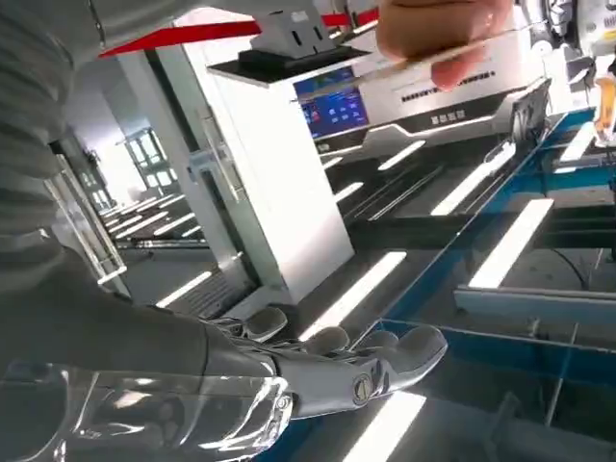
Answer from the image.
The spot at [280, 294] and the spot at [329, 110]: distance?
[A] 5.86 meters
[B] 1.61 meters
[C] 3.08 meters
[A]
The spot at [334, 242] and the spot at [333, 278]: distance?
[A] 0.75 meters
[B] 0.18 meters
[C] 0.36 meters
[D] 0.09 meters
[C]
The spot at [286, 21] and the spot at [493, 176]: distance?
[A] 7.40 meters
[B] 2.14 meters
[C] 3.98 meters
[C]
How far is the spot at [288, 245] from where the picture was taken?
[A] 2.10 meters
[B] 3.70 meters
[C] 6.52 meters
[B]
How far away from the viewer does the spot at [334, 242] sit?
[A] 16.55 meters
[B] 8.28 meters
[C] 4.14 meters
[C]
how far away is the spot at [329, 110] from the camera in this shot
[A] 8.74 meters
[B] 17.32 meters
[A]
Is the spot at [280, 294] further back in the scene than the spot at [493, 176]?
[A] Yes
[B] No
[B]
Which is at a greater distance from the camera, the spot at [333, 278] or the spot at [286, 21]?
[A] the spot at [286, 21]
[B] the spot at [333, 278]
[B]
